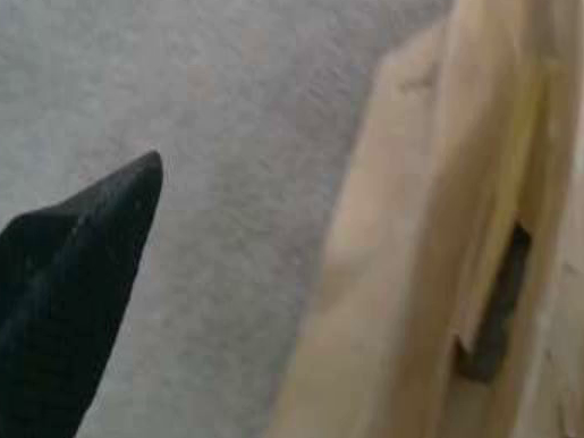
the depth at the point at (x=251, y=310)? 196 millimetres
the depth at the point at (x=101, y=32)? 229 millimetres
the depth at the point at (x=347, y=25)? 205 millimetres
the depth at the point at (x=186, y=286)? 203 millimetres
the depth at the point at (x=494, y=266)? 158 millimetres
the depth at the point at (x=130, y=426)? 199 millimetres
